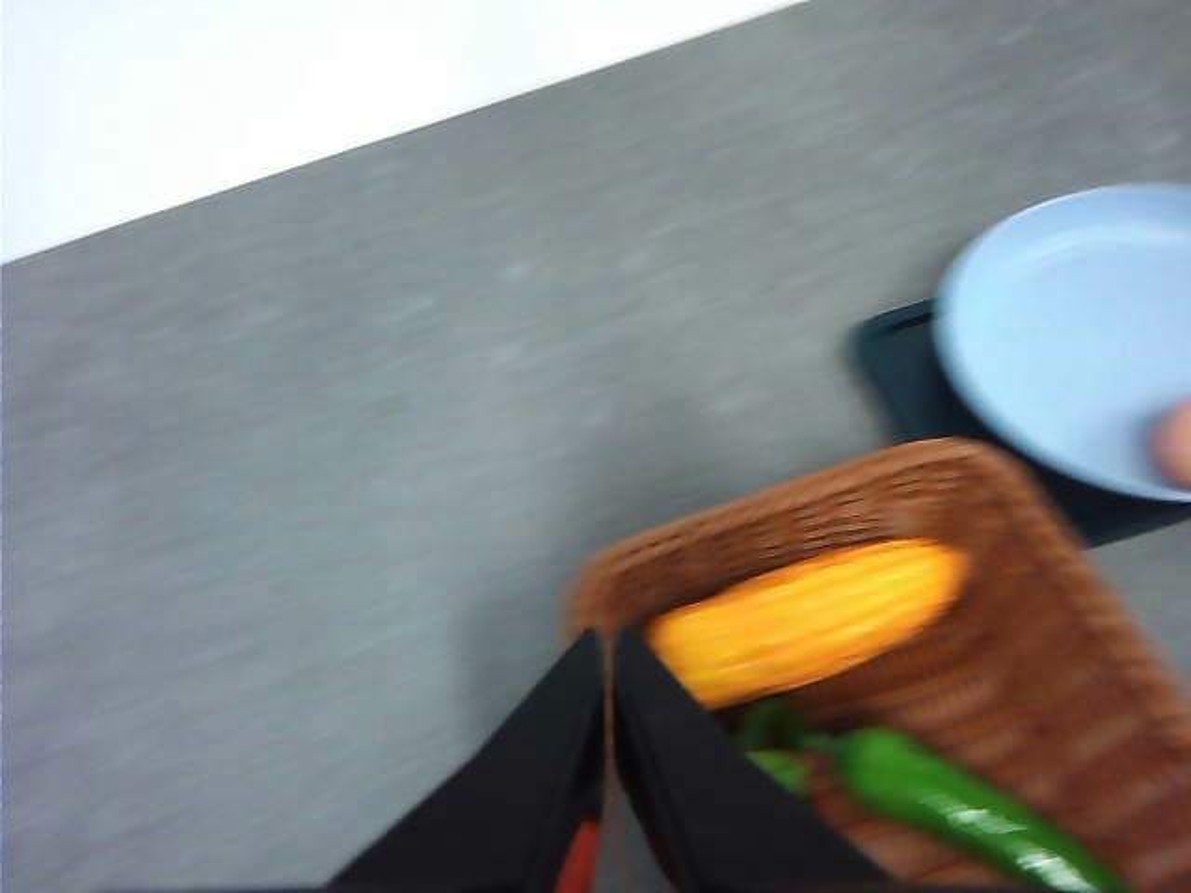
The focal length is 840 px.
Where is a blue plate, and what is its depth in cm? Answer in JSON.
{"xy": [1065, 306], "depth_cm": 47.8}
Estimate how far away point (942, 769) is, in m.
0.313
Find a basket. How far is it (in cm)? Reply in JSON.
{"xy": [1035, 683], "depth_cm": 34.4}
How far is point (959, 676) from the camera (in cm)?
36.4
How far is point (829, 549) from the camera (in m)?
0.379
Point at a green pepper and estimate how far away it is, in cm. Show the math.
Position in the image: (890, 773)
Edge pixels: (949, 841), (984, 781)
Span in the image = sqrt((984 - 949)^2 + (841 - 781)^2) = 69 px
True span ≈ 2.5 cm
Distance = focal length * true span / span in the image = 840 * 2.5 / 69 = 30.4 cm
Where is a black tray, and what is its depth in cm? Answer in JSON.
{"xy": [896, 345], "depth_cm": 48.6}
